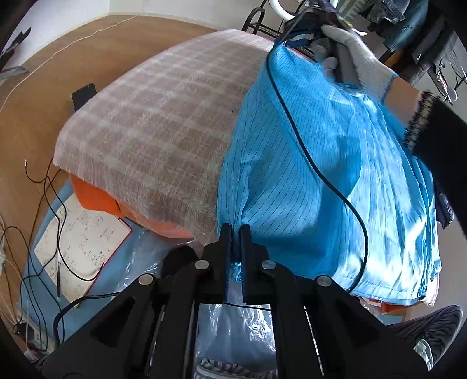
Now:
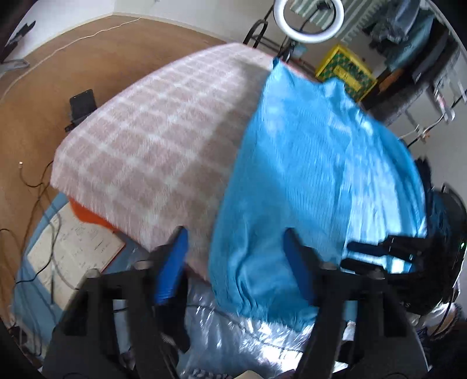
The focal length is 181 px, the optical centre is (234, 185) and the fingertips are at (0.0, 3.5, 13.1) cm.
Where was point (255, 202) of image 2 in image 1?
[258, 159]
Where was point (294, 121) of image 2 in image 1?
[294, 94]
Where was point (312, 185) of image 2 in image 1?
[316, 150]
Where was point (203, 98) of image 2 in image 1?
[201, 75]
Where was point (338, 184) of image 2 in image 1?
[343, 152]
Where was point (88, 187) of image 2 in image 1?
[88, 160]
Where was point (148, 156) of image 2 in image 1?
[147, 127]
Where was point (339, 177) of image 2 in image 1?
[343, 145]
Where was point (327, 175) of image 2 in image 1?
[330, 142]
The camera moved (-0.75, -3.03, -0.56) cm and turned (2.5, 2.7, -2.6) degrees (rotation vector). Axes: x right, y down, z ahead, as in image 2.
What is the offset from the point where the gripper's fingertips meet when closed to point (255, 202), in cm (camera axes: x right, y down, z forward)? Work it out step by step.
Match in image 1: (258, 159)
Lens distortion: small
Without the rotation = (258, 159) rotated by (-2.5, -2.7, 2.6) degrees = (250, 168)
Parallax in y = 168 - 202 = -34 px
Pixels from centre = 168 - 185 = -17 px
Depth = (focal length · move down - pixels from centre · move ahead) / parallax = (181 · (-3.03) - (-17) · (-0.56)) / (-34) = (-548.43 - 9.52) / (-34) = -557.95 / (-34) = 16.4 cm
Right of the camera = (x - centre x) · depth / focal length = (255 - 234) · 16.4 / 181 = 1.9 cm
Down from the camera = (y - centre y) · depth / focal length = (202 - 185) · 16.4 / 181 = 1.5 cm
From the fingertips = (right, down, depth) - fingertips = (1.9, 1.5, 16.4) - (0.0, 3.5, 13.1) = (1.9, -2.0, 3.3) cm
Would the fingertips close on that exact spot? no
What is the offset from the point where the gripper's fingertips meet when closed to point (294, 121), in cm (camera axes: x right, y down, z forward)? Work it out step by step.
Match in image 1: (294, 94)
Lens distortion: too large to triangulate
Depth by eye ≈ 27.3 cm
Right of the camera ≈ 9.8 cm
Down from the camera ≈ -10.6 cm
From the fingertips = (right, down, depth) - fingertips = (9.8, -10.6, 27.3) - (0.0, 3.5, 13.1) = (9.8, -14.1, 14.2) cm
Would the fingertips close on that exact spot? no
